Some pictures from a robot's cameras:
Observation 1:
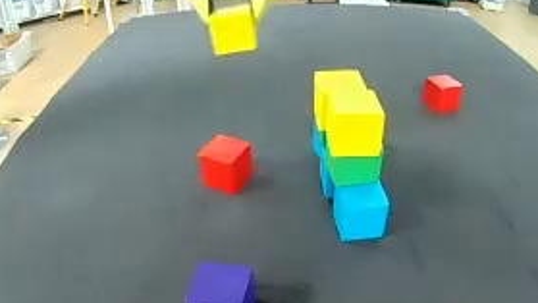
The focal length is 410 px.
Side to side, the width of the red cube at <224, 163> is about 4.0 cm.
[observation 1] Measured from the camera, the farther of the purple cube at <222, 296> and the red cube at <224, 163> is the red cube.
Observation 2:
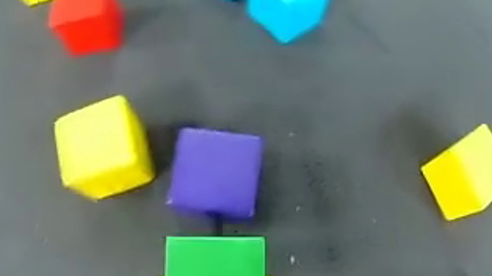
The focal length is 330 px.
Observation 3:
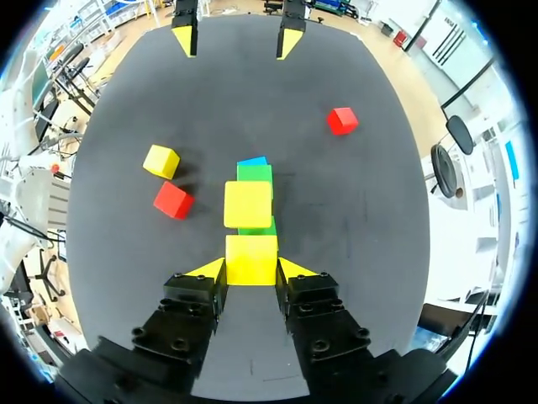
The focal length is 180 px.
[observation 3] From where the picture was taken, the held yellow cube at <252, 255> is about 9.4 cm away.
